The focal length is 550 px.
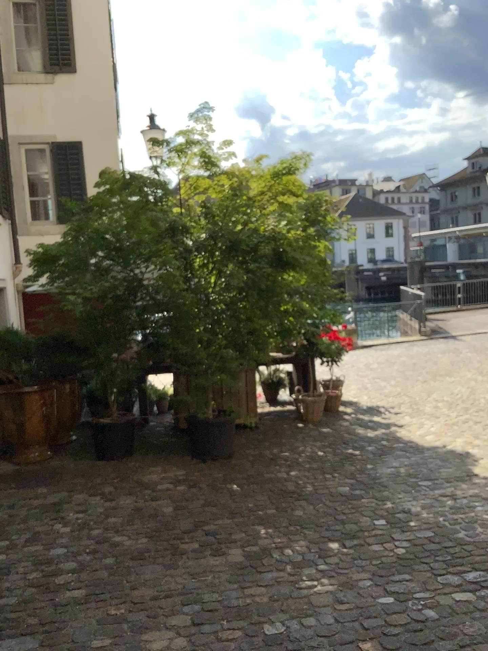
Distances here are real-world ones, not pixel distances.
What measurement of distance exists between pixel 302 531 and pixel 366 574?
2.10 feet

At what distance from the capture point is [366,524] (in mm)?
3490

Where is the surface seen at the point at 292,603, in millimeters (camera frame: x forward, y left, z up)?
(2605, -226, -1333)

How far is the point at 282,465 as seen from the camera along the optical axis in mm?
4797

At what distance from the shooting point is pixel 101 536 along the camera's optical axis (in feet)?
11.4

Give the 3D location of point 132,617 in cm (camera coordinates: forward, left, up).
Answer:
(254, 53, -137)

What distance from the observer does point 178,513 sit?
3.80 m

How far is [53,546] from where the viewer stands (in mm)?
3344

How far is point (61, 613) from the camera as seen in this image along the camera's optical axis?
2.60 m

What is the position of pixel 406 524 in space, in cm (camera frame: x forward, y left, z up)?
(346, -102, -127)

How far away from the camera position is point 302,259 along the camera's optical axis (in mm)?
4965

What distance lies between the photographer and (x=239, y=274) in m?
4.75

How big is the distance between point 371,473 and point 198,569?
1.97 meters

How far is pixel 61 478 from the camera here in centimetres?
479
